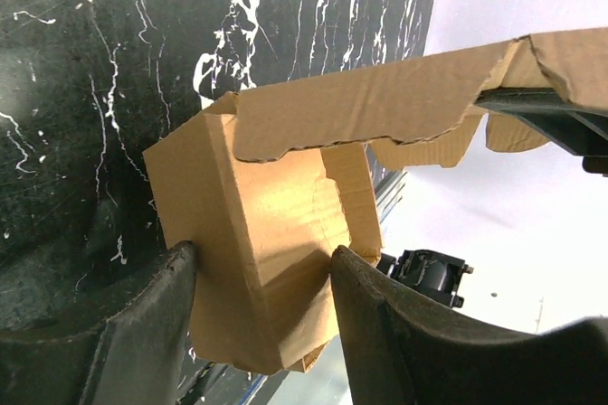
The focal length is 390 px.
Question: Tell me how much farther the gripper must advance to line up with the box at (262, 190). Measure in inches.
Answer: Approximately 0.2 inches

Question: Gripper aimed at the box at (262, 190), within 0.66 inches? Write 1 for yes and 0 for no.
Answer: 0

